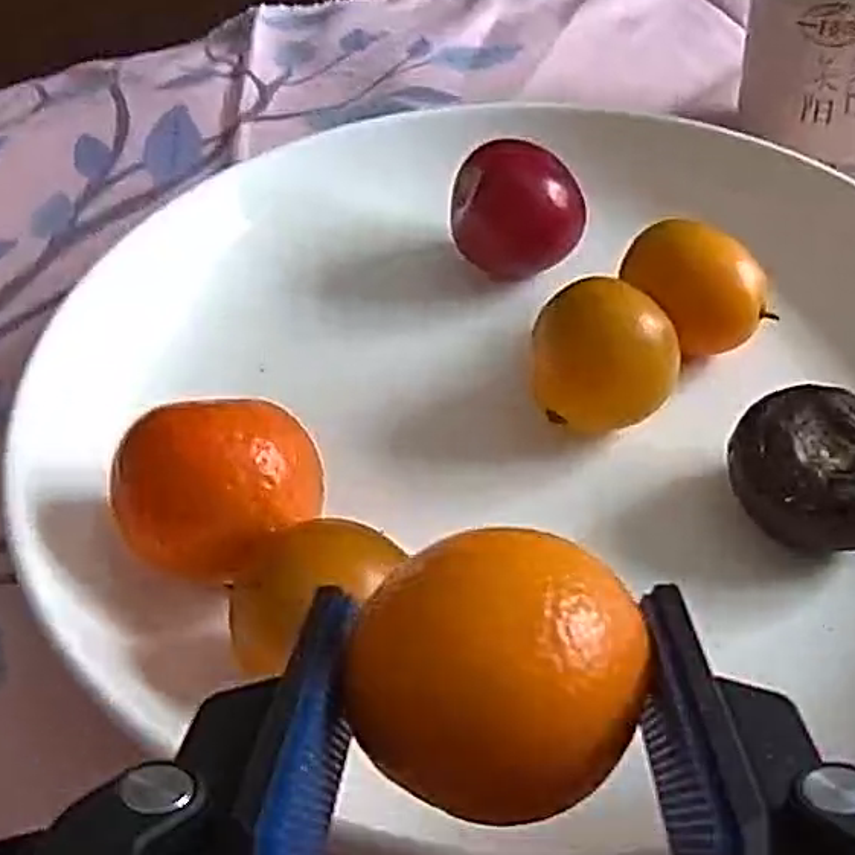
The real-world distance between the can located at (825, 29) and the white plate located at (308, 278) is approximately 20 cm.
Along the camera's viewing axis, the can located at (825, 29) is 30 cm out.
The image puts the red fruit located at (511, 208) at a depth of 26 cm.
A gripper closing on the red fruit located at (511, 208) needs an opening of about 4 cm.
